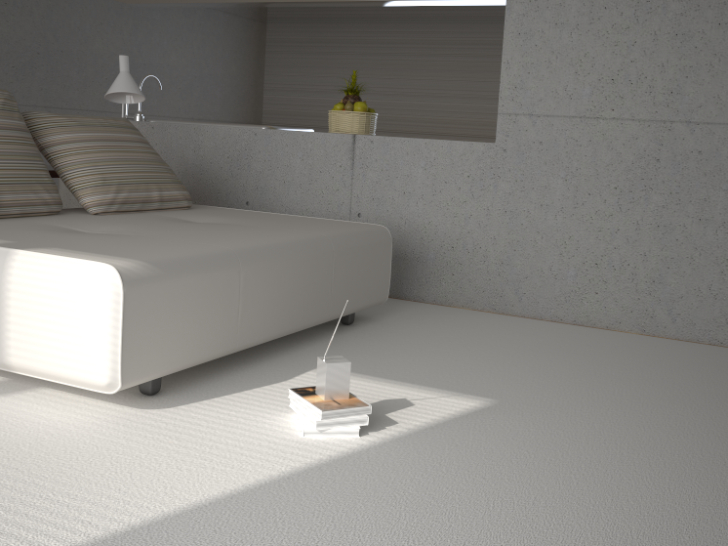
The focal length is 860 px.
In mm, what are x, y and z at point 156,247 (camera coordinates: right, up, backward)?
(-797, 99, -3343)

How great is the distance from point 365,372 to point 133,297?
1.15 m

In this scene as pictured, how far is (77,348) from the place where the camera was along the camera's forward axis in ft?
9.68

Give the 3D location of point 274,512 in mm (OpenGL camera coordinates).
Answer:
(-232, -623, -2299)

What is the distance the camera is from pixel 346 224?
185 inches

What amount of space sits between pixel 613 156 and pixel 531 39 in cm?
83

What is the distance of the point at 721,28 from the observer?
4.44m

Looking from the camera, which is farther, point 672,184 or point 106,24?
point 106,24

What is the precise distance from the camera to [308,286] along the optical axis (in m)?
3.97

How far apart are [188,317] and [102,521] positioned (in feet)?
3.61

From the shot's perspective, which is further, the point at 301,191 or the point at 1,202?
the point at 301,191

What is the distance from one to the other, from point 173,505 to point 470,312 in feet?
10.1

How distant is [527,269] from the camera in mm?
5061

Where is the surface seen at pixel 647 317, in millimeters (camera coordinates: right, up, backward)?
(1581, -250, -4782)

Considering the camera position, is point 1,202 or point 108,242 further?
point 1,202

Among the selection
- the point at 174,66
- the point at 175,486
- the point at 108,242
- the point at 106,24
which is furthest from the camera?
the point at 174,66

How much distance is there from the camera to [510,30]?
4.94 meters

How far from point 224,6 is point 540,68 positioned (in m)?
2.97

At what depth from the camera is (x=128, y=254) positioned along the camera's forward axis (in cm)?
312

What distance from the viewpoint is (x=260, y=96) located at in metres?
10.5

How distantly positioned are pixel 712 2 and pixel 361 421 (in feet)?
10.1

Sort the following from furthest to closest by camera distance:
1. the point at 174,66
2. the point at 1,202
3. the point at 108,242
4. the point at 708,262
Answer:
the point at 174,66 → the point at 708,262 → the point at 1,202 → the point at 108,242

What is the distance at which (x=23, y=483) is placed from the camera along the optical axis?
239 cm
